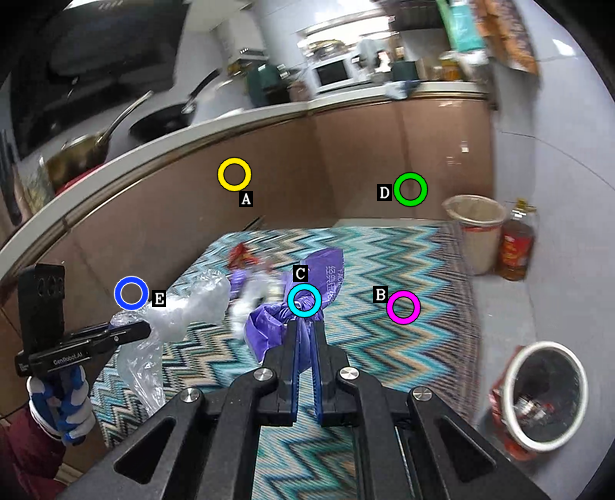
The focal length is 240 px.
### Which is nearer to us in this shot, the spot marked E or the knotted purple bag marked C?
Between the spot marked E and the knotted purple bag marked C, the lens is nearest to the knotted purple bag marked C.

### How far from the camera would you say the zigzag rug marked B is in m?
Relative to the camera, the zigzag rug marked B sits at a depth of 0.282 m.

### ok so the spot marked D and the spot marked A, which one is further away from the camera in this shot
Looking at the spot marked D and the spot marked A, the one further back is the spot marked D.

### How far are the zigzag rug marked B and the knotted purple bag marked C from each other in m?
The vector from the zigzag rug marked B to the knotted purple bag marked C has a length of 0.184 m.

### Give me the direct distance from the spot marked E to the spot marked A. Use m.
As the crow flies, the spot marked E to the spot marked A is 0.489 m.

